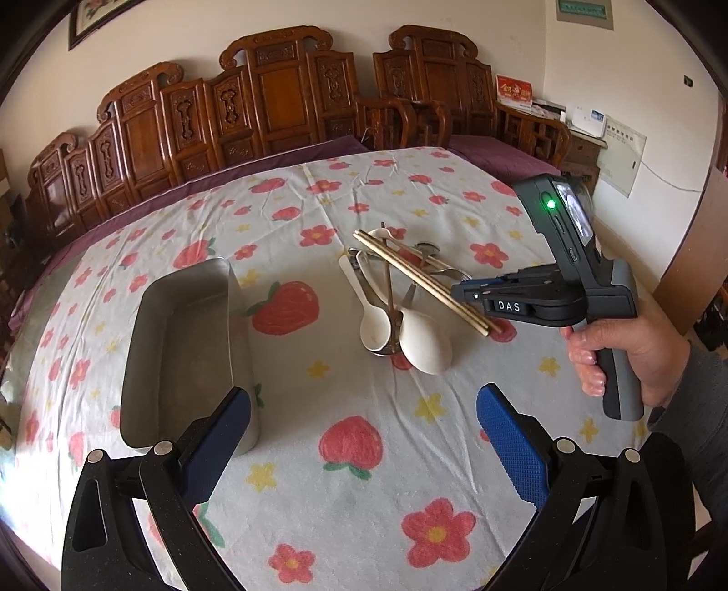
Is the spot at column 330, row 86 less than 2000 millimeters away from where the picture was taken? -> Yes
Quick one: the spot at column 389, row 413 nearer the lens than the spot at column 421, row 290? -> Yes
How far is the spot at column 297, row 485 from the spot at column 262, row 189? [millimeters] -> Roughly 552 millimeters
What distance is the spot at column 297, row 485 from the camera at? [millimeters] -> Roughly 181 millimeters
